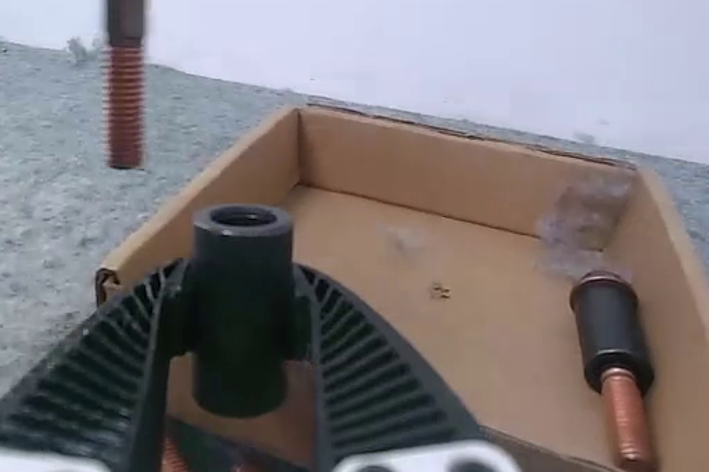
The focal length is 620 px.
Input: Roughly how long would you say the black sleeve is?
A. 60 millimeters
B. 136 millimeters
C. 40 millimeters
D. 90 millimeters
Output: C.
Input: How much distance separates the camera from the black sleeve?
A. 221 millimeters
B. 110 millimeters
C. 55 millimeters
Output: B.
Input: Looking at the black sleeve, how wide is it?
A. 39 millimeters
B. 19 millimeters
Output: B.
